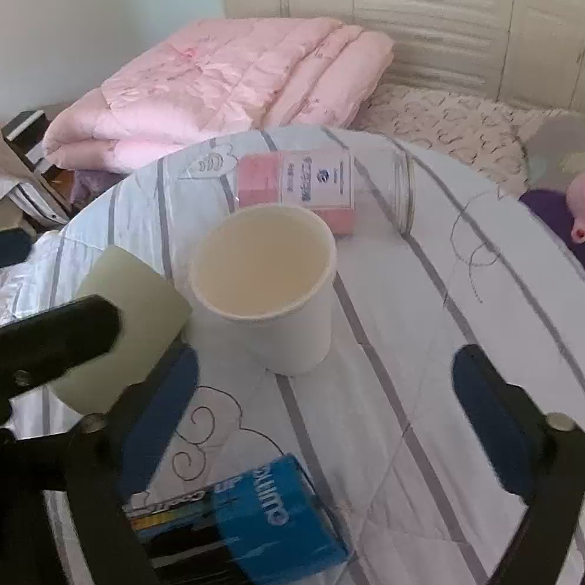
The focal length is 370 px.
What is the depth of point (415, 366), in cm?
21.8
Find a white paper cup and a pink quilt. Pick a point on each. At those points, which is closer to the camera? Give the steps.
White paper cup: pixel (262, 270), depth ≈ 16.9 cm
Pink quilt: pixel (223, 75), depth ≈ 92.8 cm
Comparison: 16.9 < 92.8
Answer: white paper cup
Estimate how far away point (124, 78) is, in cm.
102.1
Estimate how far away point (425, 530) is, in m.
0.151
